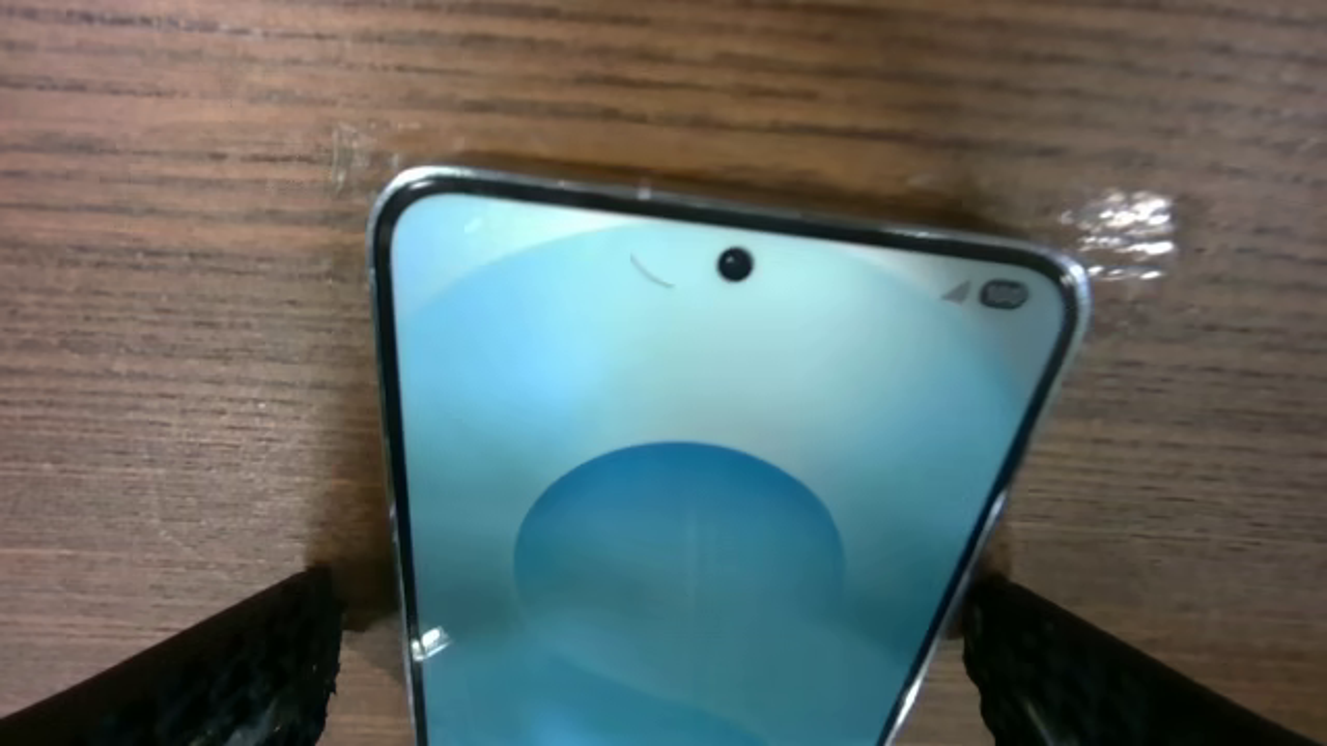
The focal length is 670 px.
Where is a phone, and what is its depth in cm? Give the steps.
Location: (716, 390)
Edges: (388, 455), (1019, 455)
Size in the image = 1019 - 388 = 631 px
Real size ~ 7.6 cm
Depth = focal length * real size / size in the image = 670 * 7.6 / 631 = 8.1 cm
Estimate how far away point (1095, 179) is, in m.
0.068
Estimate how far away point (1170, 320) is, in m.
0.076
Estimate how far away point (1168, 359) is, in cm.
7.8
